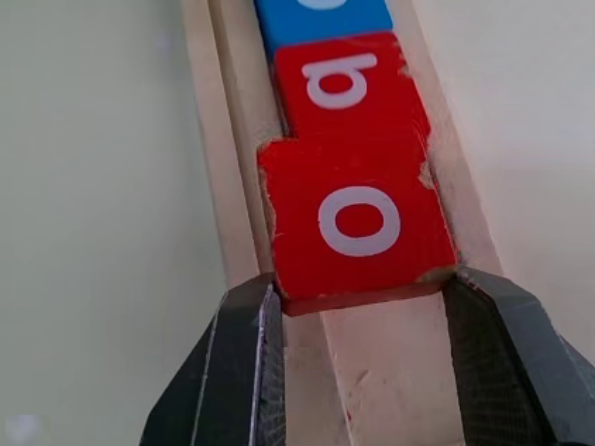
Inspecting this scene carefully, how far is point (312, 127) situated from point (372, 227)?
0.038 meters

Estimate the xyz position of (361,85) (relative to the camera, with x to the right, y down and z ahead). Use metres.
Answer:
(0.015, -0.031, 0.128)

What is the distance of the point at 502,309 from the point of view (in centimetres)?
7.5

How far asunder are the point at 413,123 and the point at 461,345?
55 mm

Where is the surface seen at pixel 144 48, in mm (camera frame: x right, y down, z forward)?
(-38, -43, 141)

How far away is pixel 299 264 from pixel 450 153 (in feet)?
0.196

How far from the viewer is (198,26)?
141 mm

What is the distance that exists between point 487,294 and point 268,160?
43 millimetres

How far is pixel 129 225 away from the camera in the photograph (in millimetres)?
123

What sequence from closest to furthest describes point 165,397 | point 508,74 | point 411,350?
point 165,397, point 411,350, point 508,74

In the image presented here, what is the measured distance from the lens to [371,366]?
0.113 metres

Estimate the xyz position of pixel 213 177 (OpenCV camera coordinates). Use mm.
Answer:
(-19, -10, 126)

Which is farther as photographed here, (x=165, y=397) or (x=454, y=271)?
(x=454, y=271)

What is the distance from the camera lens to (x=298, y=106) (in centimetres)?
12.5

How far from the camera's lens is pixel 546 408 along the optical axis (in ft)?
0.195

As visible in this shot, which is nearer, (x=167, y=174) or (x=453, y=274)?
(x=453, y=274)

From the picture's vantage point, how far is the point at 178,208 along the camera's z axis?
0.411 feet

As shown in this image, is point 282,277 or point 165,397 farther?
point 282,277

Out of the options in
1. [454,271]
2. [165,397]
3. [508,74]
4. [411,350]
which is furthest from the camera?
[508,74]

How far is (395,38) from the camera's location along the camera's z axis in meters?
0.134

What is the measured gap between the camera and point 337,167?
0.321 feet
